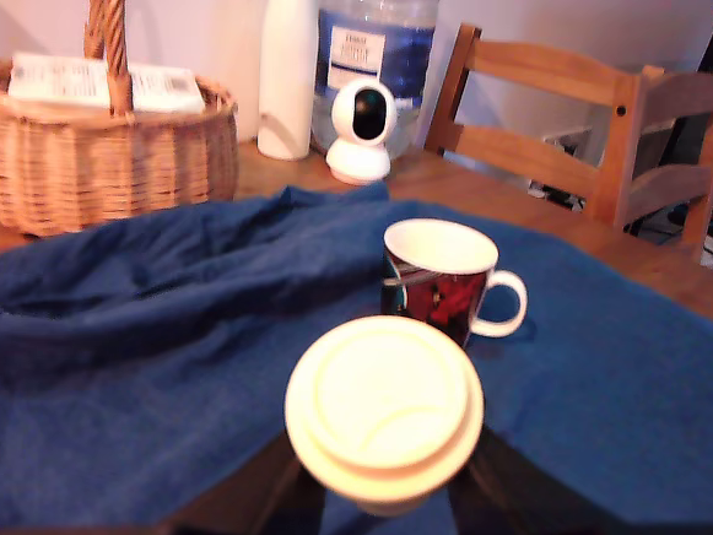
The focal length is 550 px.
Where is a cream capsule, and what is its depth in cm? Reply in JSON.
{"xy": [383, 410], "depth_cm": 9.5}
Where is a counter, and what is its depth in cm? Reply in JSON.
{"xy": [652, 261], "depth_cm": 60.8}
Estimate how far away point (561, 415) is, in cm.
36.1
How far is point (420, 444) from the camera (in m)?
0.088
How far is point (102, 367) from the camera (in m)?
0.334
